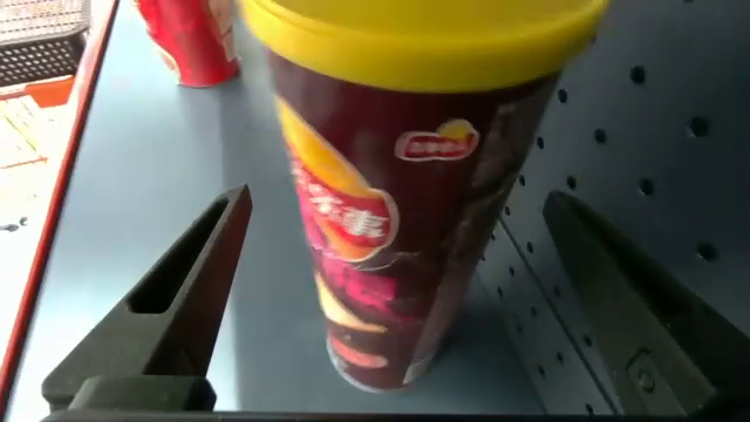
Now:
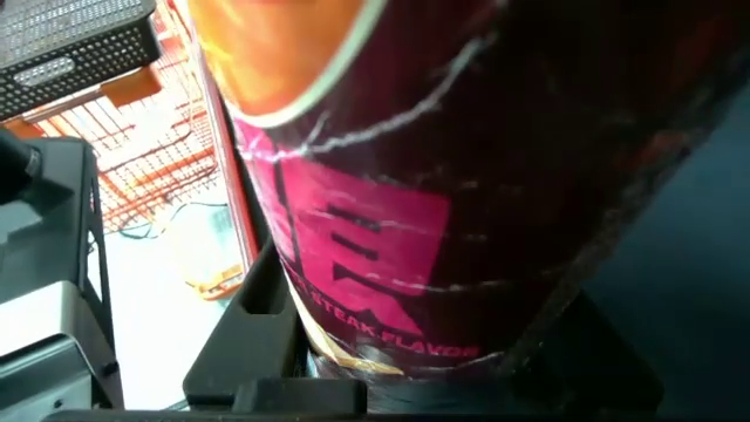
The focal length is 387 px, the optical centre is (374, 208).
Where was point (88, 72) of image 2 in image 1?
[9, 69]
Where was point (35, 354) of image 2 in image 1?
out of view
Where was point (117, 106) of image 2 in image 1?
[40, 103]
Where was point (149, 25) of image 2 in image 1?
[78, 37]
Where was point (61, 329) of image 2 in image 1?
out of view
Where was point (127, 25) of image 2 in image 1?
[57, 38]
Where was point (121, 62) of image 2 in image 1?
[46, 66]
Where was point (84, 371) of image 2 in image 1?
out of view
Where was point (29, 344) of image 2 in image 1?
out of view
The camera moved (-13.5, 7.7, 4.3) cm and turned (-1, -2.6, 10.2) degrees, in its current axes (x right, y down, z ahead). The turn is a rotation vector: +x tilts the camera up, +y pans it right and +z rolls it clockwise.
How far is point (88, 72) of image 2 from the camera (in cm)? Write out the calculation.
In image 1: (9, 69)
Lens distortion: small
Corrected for the turn = (9, 69) rotated by (1, 2.6, -10.2) degrees = (21, 130)
Parallax in x = 21 - 88 = -67 px
Pixels from centre = 21 - 374 = -353 px
Depth = (focal length * move right - pixels from centre * move ahead) / parallax = (387 * (-13.5) - (-353) * 4.3) / (-67) = (-5224.5 - (-1517.9)) / (-67) = -3706.6 / (-67) = 55.3 cm
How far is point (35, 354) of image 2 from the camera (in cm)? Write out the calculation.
In image 1: out of view, so can't triangulate
Depth by eye ~ 29.7 cm
